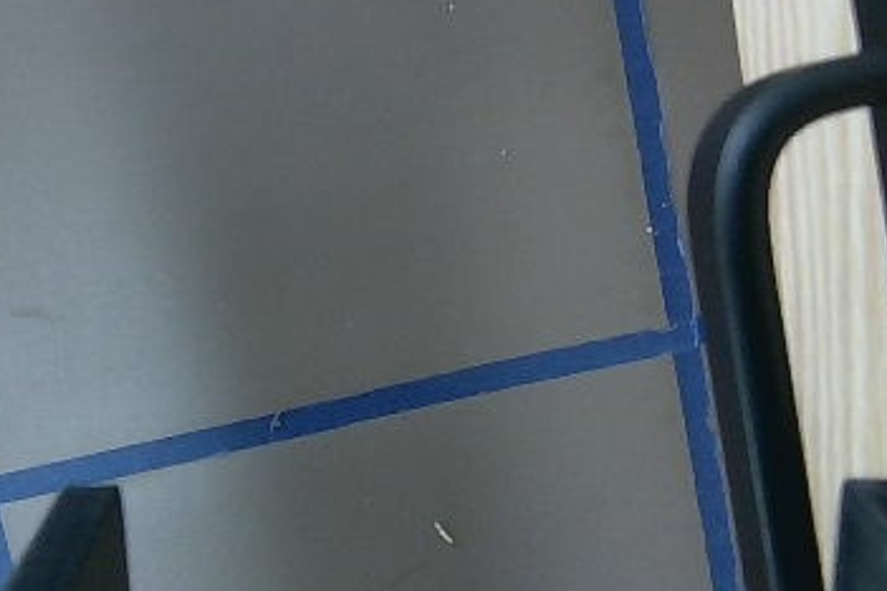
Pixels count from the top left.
The gap between the jaw tips and the handle located at x=766, y=380 is about 0.04 metres.
